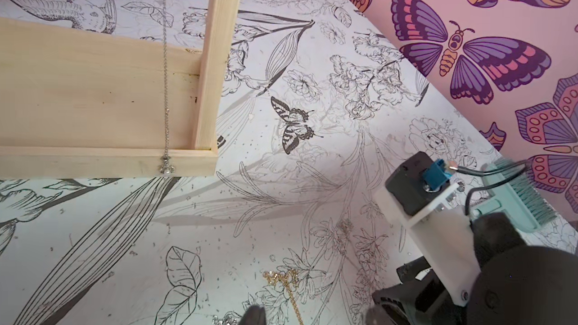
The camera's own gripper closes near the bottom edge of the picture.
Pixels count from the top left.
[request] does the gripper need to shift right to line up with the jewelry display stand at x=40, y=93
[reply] Nope
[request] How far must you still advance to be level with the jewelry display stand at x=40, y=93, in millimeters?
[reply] 230 millimeters ahead.
